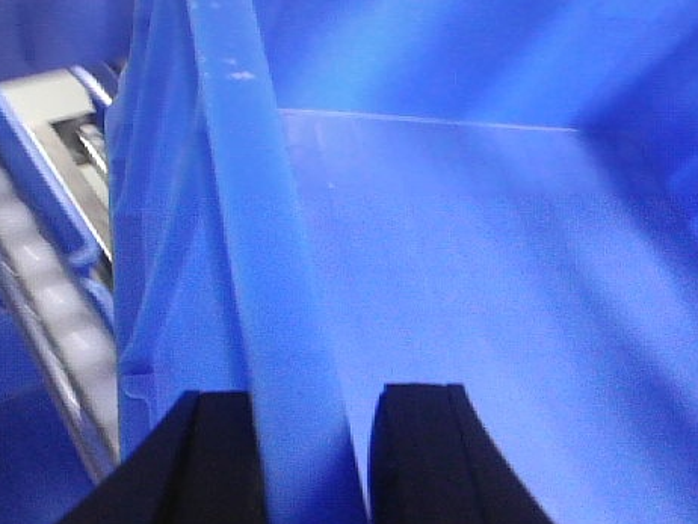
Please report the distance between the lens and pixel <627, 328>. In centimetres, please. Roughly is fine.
36
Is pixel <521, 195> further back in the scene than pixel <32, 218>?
No.
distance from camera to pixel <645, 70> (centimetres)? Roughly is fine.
39
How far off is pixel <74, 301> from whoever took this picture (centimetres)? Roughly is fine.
43
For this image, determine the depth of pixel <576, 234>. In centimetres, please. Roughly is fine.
37
